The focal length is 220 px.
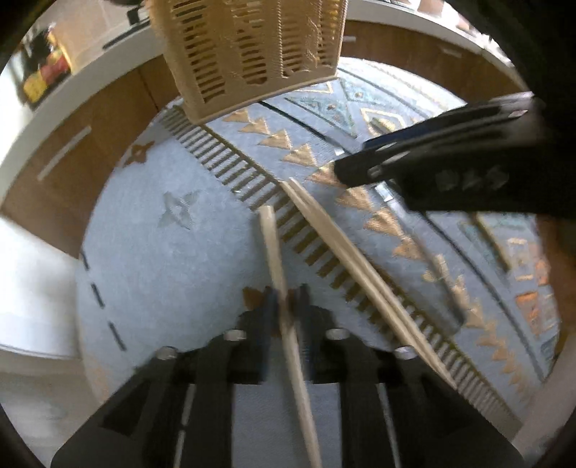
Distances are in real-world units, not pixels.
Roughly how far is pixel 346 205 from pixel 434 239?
7.3cm

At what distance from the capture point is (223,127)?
7.17 inches

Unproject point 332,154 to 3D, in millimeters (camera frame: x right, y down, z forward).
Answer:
(36, -67, 166)

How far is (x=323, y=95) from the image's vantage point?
197 millimetres

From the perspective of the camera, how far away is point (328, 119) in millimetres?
182

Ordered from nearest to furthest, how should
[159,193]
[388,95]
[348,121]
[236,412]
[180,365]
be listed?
[180,365], [236,412], [159,193], [348,121], [388,95]

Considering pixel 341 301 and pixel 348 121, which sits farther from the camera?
pixel 348 121

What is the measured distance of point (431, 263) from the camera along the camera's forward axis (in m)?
0.133

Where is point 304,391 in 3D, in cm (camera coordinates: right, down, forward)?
(1.0, 8.9, 10.7)

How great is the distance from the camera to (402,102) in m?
0.198

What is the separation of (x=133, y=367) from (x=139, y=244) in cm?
9.3

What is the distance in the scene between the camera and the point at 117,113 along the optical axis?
21.4 centimetres

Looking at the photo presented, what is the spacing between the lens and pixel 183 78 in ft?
0.445

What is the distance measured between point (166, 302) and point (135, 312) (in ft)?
0.096

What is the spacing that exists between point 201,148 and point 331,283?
15.4 cm

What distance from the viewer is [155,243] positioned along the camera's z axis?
5.62 inches

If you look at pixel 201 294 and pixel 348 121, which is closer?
pixel 201 294

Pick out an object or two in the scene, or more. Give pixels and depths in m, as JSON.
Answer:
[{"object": "rug", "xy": [151, 252], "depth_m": 0.140}, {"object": "basket", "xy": [251, 54], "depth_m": 0.144}, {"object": "single wooden chopstick", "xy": [277, 252], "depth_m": 0.138}]
